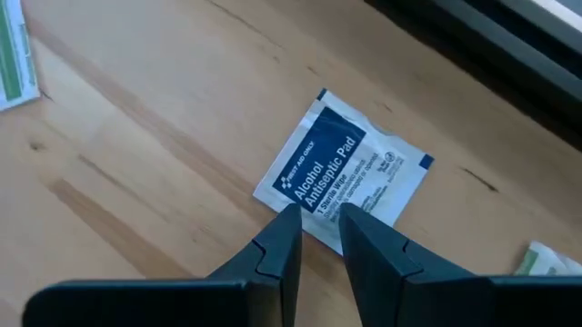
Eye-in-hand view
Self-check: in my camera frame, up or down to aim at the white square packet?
up

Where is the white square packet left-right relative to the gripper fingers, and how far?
right 0.6 cm

